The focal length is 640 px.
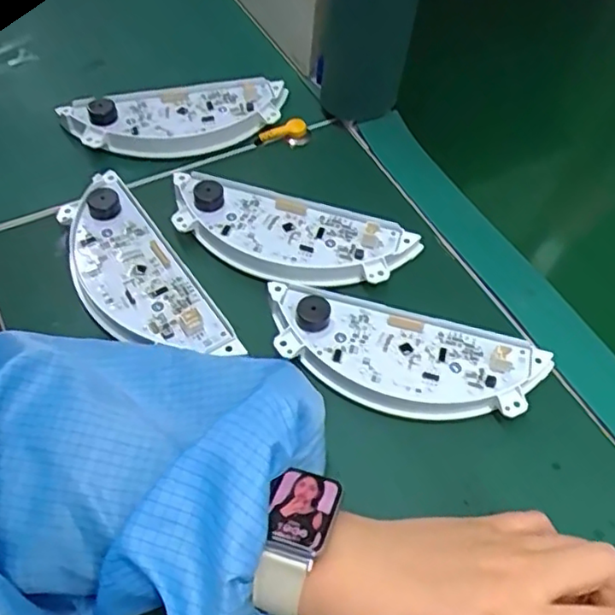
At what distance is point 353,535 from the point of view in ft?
0.930

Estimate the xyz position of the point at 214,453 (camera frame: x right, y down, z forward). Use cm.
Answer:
(-3.9, 6.1, 26.9)

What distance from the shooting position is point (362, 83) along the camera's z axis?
21.24 inches

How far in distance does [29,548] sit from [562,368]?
0.318 metres

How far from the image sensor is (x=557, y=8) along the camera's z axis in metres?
0.769

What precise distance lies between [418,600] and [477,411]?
15.1 centimetres

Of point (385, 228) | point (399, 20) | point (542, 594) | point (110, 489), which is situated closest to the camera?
point (542, 594)

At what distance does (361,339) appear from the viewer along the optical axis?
399 millimetres

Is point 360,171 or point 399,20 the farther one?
point 360,171

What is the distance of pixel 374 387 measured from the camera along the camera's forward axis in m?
0.380

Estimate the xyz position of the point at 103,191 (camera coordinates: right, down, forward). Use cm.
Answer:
(-14.2, -8.0, 44.3)

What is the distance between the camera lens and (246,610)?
269mm

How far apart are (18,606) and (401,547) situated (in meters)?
0.175

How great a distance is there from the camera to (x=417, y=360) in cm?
39.2

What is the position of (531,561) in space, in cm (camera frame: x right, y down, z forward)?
(9.3, 10.5, 26.4)

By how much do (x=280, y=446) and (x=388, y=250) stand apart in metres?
0.210

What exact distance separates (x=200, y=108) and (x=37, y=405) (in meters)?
0.297

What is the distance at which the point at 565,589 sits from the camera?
0.257m

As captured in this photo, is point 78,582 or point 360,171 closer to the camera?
point 78,582

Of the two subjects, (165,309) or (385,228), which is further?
(385,228)

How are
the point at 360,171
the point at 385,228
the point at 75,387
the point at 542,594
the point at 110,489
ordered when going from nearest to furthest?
the point at 542,594 → the point at 110,489 → the point at 75,387 → the point at 385,228 → the point at 360,171

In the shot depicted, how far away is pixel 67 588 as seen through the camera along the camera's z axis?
11.74 inches
